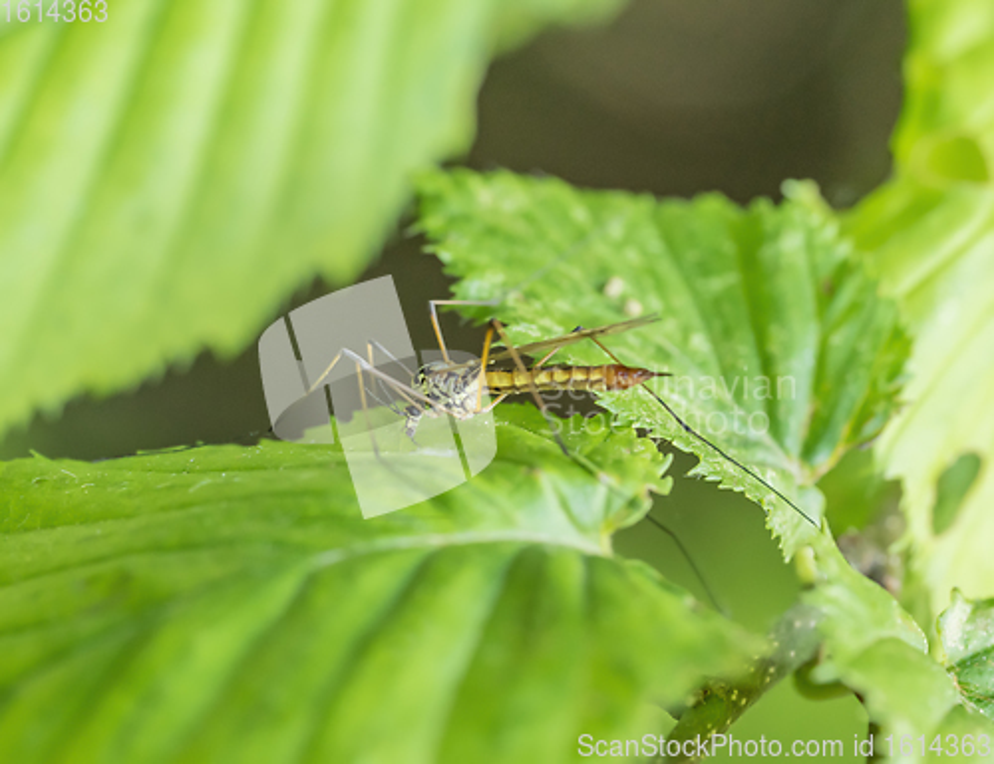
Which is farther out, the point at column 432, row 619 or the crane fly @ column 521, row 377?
crane fly @ column 521, row 377
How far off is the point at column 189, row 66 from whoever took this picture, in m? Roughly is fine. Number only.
0.06
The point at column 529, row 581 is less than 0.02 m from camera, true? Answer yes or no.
No.
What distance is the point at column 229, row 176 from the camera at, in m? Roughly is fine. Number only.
0.06
